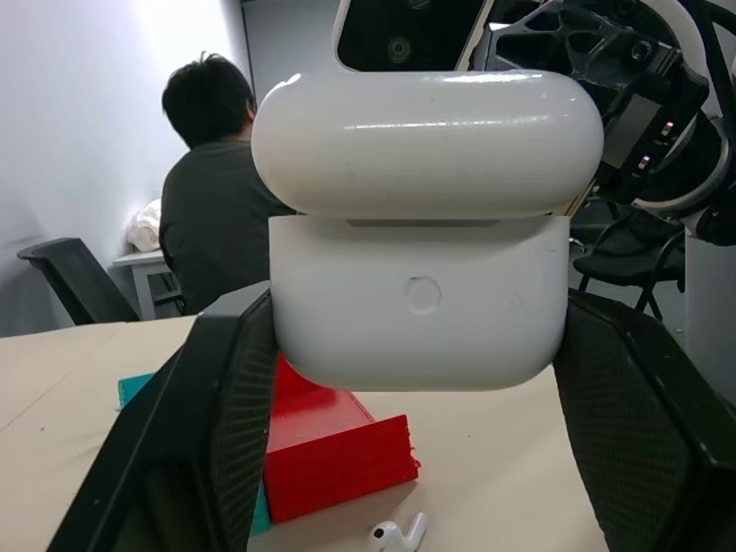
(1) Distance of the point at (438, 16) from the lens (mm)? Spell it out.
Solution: one hundred sixty-nine millimetres
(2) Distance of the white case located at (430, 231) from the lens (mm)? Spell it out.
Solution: eighty-two millimetres
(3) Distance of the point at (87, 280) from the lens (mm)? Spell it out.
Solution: one thousand eighty-five millimetres
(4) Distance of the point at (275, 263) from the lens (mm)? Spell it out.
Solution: eighty-nine millimetres
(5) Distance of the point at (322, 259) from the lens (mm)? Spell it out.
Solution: eighty-six millimetres
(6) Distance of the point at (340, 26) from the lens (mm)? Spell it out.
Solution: one hundred seventy-five millimetres
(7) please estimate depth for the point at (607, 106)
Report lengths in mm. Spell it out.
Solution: one hundred thirty-two millimetres
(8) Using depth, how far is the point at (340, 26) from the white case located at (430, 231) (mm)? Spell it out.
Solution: one hundred twenty-three millimetres
